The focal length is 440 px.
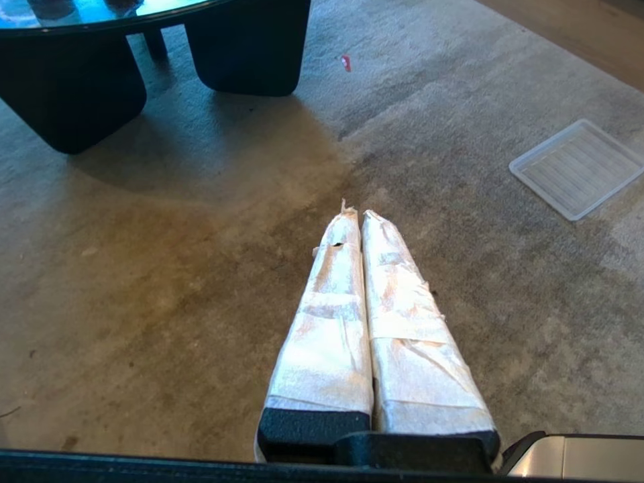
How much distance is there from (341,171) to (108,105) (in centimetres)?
53.7

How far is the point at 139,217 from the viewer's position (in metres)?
0.884

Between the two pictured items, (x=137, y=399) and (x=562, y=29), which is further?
(x=562, y=29)

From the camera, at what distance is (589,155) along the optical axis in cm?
100.4

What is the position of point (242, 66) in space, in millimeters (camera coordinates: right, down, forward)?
(-189, -412, 1019)

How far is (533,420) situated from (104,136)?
1043mm

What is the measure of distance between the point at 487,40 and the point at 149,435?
50.48 inches

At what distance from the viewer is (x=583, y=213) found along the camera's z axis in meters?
0.912

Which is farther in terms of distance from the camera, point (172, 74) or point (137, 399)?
point (172, 74)

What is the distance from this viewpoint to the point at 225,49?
38.88 inches

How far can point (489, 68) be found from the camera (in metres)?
1.174

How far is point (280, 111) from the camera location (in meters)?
1.063

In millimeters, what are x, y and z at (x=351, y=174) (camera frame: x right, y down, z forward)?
(63, -147, 958)

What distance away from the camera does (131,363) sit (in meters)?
0.722

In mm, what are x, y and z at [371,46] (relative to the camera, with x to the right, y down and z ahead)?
(136, -543, 1215)

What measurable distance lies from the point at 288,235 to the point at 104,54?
53.0 centimetres

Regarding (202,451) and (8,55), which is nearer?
(202,451)

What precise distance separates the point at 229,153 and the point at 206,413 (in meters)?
0.563

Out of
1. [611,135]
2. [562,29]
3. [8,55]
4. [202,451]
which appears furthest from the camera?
[562,29]

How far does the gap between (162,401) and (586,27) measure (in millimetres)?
1508

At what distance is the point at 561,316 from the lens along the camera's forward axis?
78.7cm

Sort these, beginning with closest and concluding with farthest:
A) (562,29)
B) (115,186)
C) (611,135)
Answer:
(115,186)
(611,135)
(562,29)

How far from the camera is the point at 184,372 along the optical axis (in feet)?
2.349
